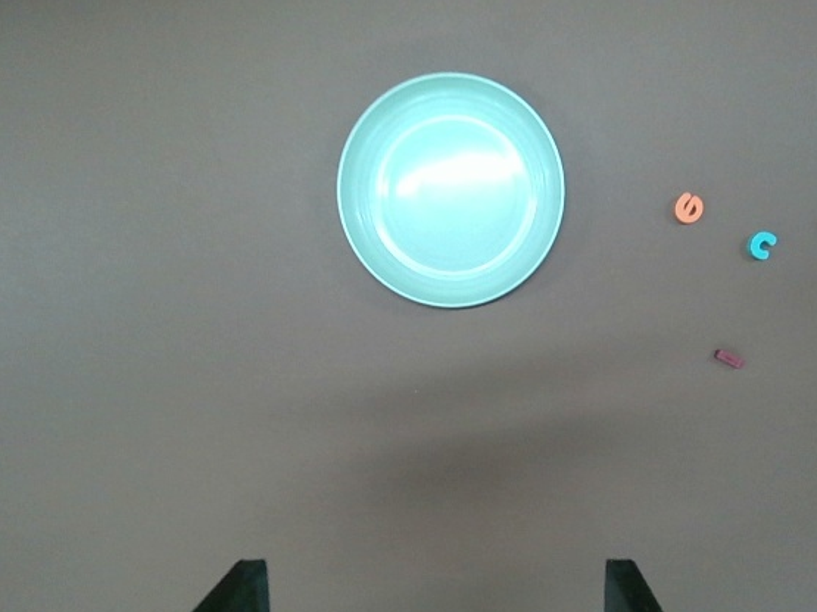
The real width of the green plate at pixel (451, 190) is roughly 20 cm.
